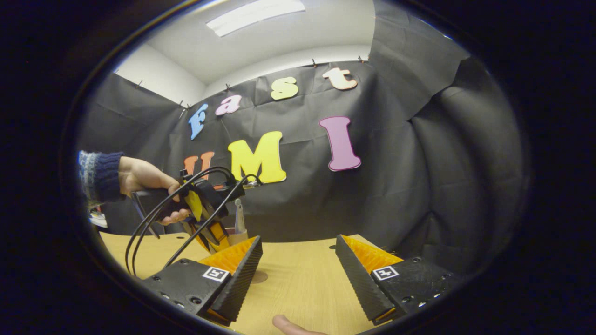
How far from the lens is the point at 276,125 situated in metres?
0.842

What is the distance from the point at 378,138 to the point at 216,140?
1.038 metres

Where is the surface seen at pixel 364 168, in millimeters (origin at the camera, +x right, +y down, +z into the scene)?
(293, -13, 638)

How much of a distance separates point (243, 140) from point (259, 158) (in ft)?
0.675

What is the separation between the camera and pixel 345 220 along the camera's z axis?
632mm

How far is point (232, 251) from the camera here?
10.7 centimetres

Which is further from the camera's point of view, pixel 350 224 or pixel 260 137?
pixel 260 137

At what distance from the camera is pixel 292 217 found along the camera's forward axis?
0.682 m

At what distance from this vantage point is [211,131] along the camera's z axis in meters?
1.004

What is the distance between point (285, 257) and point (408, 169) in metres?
0.677

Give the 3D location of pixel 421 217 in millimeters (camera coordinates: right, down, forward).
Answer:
(580, 250, 505)

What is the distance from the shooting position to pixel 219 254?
0.095 m

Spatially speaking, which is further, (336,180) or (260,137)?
(260,137)

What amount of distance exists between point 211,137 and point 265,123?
48.5 centimetres

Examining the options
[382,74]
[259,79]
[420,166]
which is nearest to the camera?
[420,166]

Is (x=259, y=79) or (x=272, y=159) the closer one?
(x=272, y=159)

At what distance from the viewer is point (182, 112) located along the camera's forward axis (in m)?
1.224

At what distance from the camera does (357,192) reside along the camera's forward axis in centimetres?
63.4

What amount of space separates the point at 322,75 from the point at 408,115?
0.670 m

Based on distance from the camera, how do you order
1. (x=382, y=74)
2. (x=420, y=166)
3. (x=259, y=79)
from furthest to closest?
1. (x=259, y=79)
2. (x=382, y=74)
3. (x=420, y=166)

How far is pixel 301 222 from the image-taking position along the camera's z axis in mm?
671

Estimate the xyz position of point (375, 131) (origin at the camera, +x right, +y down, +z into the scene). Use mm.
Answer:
(379, -222, 656)

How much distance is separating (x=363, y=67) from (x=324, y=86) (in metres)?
0.371
